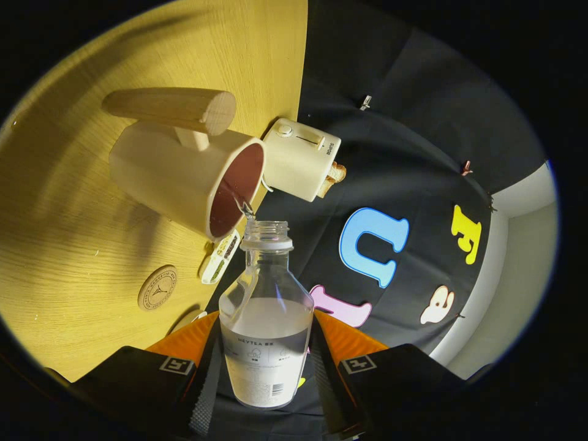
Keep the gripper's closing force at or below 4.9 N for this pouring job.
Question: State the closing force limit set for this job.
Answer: 4.9 N

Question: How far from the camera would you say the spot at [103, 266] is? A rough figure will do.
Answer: 11 cm

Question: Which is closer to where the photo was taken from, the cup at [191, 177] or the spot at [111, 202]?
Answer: the cup at [191, 177]

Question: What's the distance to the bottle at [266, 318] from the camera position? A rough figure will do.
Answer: 10 cm

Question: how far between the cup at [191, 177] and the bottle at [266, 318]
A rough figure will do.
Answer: 9 cm

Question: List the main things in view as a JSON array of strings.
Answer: ["clear bottle", "cream cup with a wooden handle", "small cream toaster", "round tan disc", "coloured letters", "black cloth", "wooden table", "gripper fingers"]

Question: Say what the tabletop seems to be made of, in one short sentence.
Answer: The tabletop seems to be made of light-coloured wood.

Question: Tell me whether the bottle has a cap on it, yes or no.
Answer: No, its top is open.

